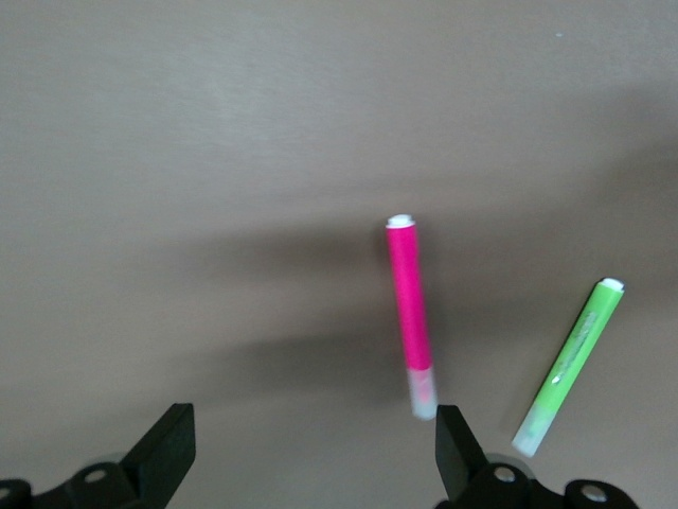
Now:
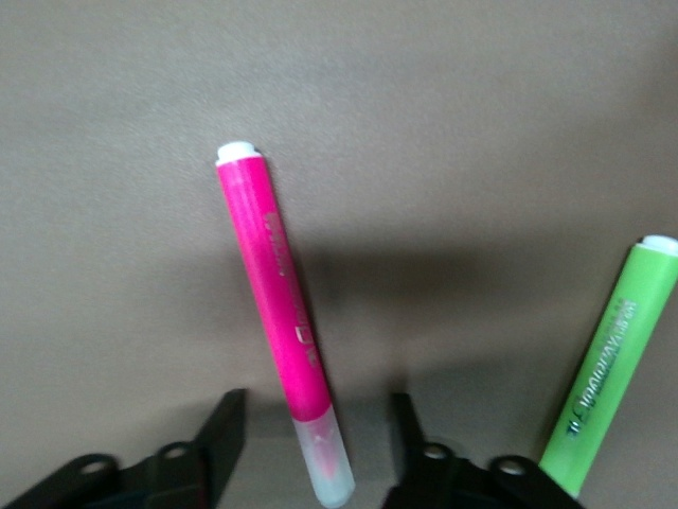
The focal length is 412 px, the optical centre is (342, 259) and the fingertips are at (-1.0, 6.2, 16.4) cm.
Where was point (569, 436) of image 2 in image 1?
[553, 384]
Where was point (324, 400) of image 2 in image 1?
[429, 361]
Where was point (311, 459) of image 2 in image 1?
[416, 392]
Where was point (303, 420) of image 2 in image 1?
[416, 370]
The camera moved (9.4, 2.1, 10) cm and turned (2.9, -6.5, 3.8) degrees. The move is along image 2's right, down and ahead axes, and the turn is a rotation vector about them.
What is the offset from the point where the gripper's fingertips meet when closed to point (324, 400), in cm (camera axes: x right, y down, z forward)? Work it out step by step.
Same point in image 1: (429, 361)
Lens distortion: small
Without the rotation = (429, 361) rotated by (-2.9, 6.5, -3.8) degrees = (489, 379)
Parallax in x = 489 - 324 = 165 px
Pixels from centre = 489 - 342 = 147 px
Depth = (focal length * move right - pixels from centre * move ahead) / parallax = (412 * 9.4 - 147 * 10) / 165 = (3872.8 - 1470) / 165 = 2402.8 / 165 = 14.6 cm
Right of the camera = (x - centre x) * depth / focal length = (324 - 342) * 14.6 / 412 = -0.6 cm
Down from the camera = (y - centre y) * depth / focal length = (400 - 259) * 14.6 / 412 = 5.0 cm
From the fingertips = (right, down, depth) - fingertips = (-0.6, 5.0, 14.6) - (-1.0, 6.2, 16.4) = (0.4, -1.2, -1.8) cm
Between the fingers? maybe
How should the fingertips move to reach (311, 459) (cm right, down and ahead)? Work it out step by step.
Same point in image 1: (416, 392)
Lens distortion: small
Without the rotation = (416, 392) rotated by (-2.9, 6.5, -3.8) degrees = (477, 413)
Parallax in x = 477 - 311 = 166 px
Pixels from centre = 477 - 342 = 135 px
Depth = (focal length * move right - pixels from centre * move ahead) / parallax = (412 * 9.4 - 135 * 10) / 166 = (3872.8 - 1350) / 166 = 2522.8 / 166 = 15.2 cm
Right of the camera = (x - centre x) * depth / focal length = (311 - 342) * 15.2 / 412 = -1.1 cm
Down from the camera = (y - centre y) * depth / focal length = (459 - 259) * 15.2 / 412 = 7.4 cm
From the fingertips = (right, down, depth) - fingertips = (-1.1, 7.4, 15.2) - (-1.0, 6.2, 16.4) = (-0.1, 1.2, -1.2) cm
Between the fingers? maybe
